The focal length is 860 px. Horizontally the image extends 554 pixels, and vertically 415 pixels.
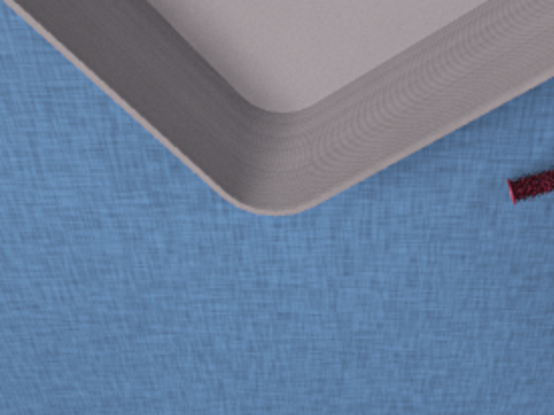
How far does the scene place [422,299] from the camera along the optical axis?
0.405 meters

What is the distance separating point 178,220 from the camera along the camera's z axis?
37.7 cm

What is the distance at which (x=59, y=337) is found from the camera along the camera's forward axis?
43.6cm

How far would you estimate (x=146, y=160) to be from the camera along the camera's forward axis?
0.355 metres

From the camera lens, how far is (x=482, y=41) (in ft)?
0.915

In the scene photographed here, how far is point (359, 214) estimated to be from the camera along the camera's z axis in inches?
14.54

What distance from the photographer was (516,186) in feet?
1.106

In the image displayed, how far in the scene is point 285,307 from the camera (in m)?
0.413
